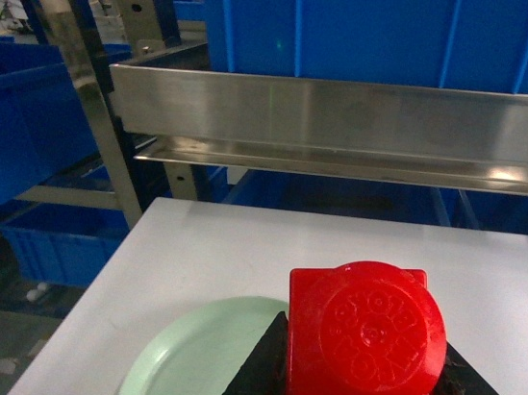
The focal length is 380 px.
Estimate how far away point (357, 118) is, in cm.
37.4
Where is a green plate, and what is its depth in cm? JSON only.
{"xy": [184, 385], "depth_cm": 31.6}
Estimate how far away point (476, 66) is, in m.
0.343
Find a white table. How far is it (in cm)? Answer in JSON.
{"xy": [241, 250], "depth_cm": 44.5}
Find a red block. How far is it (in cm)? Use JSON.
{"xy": [364, 336], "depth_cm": 7.4}
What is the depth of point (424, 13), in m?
0.327
